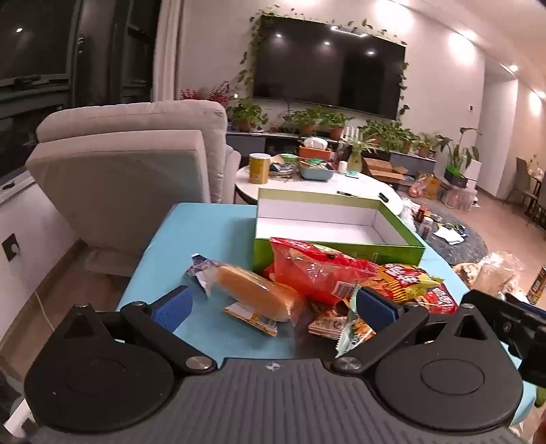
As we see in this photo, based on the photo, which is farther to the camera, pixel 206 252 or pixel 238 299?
pixel 206 252

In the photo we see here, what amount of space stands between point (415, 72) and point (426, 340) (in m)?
3.161

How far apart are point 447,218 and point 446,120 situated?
87.44 inches

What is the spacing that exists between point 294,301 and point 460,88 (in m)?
3.605

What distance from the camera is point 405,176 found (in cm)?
245.7

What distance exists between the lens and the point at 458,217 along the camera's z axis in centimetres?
215.1

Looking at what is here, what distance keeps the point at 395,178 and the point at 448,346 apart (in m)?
2.478

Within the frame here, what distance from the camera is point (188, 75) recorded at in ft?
6.890

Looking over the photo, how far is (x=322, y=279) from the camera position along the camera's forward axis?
0.869ft

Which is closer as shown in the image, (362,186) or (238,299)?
(238,299)

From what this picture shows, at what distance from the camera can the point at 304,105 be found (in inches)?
92.95

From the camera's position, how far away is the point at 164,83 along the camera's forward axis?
5.961 ft

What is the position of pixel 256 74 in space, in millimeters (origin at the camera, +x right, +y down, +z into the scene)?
(-165, -1494, 2156)

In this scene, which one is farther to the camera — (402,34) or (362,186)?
(402,34)

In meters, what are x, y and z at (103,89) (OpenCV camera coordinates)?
(-1.177, -0.969, 1.282)

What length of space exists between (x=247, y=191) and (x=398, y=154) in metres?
2.165

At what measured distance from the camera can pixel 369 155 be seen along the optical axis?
2.445 m

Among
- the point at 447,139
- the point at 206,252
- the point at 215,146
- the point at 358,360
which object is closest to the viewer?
the point at 358,360

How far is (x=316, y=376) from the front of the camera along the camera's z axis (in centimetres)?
5.6

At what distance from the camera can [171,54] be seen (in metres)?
1.736

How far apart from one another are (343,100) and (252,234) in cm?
238.1

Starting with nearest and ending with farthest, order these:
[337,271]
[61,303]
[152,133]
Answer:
[337,271] → [152,133] → [61,303]

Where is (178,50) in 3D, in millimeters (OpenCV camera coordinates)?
(-878, -1650, 1823)
